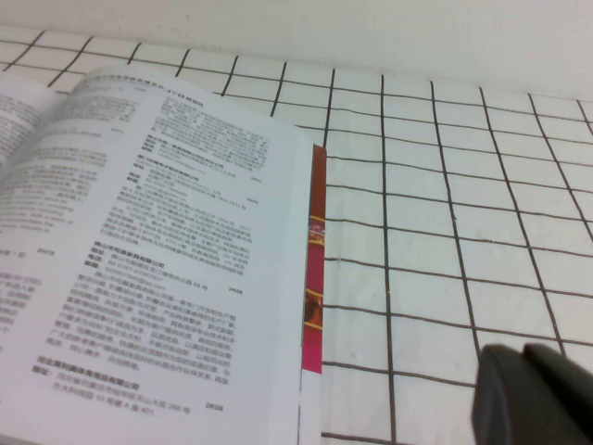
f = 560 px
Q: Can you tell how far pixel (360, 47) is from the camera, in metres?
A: I'd say 0.537 metres.
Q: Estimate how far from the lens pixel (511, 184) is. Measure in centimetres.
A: I'd say 43.0 centimetres.
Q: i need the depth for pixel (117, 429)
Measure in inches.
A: Close to 9.1 inches.
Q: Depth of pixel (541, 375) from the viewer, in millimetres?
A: Estimated at 99 millimetres.
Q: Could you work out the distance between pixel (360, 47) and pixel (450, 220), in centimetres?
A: They're about 22.9 centimetres apart.
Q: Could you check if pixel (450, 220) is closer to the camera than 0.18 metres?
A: no
